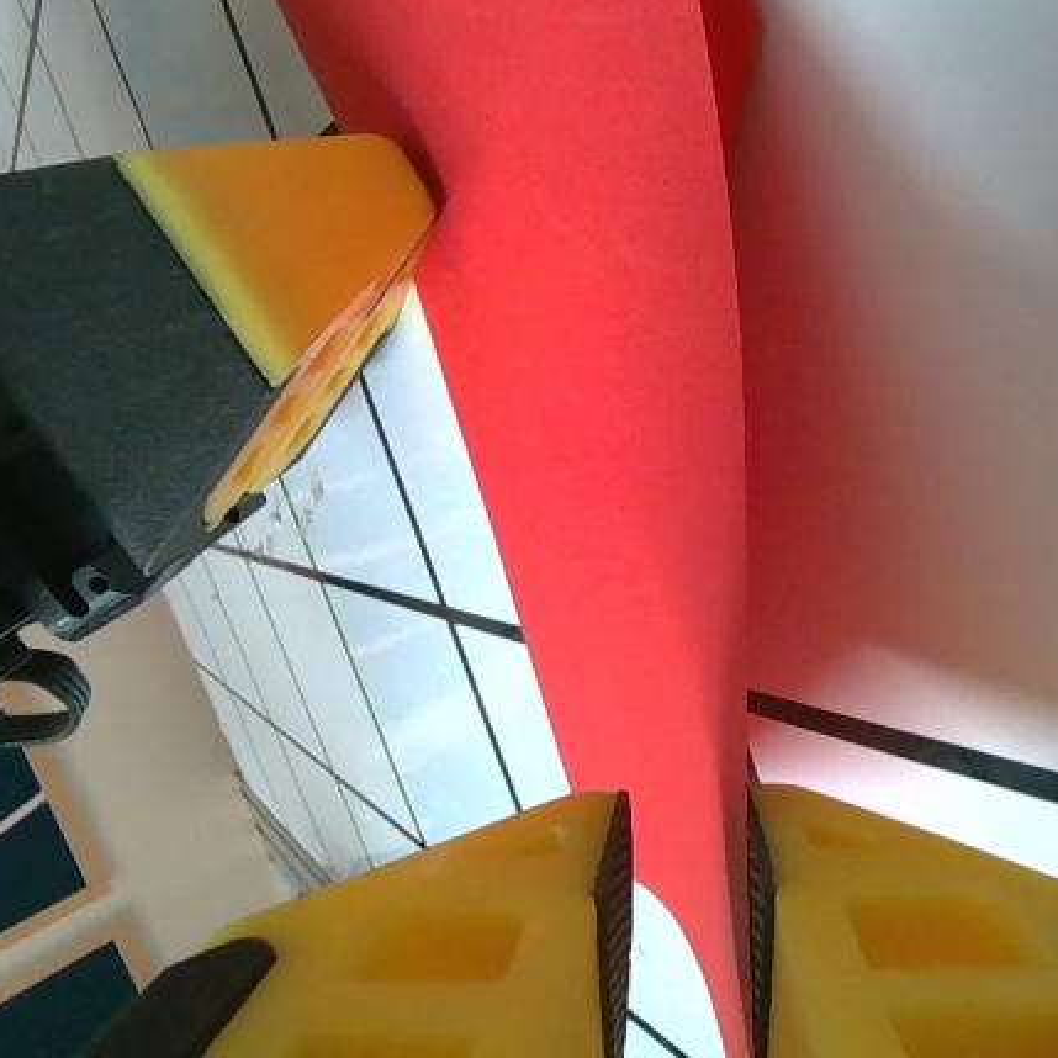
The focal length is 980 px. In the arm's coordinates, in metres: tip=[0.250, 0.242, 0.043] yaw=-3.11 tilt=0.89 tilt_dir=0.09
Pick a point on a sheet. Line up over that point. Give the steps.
Sheet: at (590, 245)
Going straight down, the gripper lands at: (906, 685)
Offset right in the picture: about -0.052 m
Offset up in the picture: about 0.041 m
Picture right, in the arm's axes = (cos(yaw), sin(yaw)) = (cos(-3.11), sin(-3.11)) = (-1.000, -0.032)
Picture up, in the arm's axes = (-sin(yaw), cos(yaw)) = (0.032, -1.000)
Move = offset right * picture right + offset up * picture up = -0.052 * (-1.000, -0.032) + 0.041 * (0.032, -1.000) = (0.053, -0.039) m
Goal = tip + move = (0.250, 0.242) + (0.053, -0.039) = (0.303, 0.203) m
Length of the move = sqrt(0.053^2 + (-0.039)^2) = 0.066 m
Lined up before the move (within 0.02 m)? 0.066 >= 0.02, so no
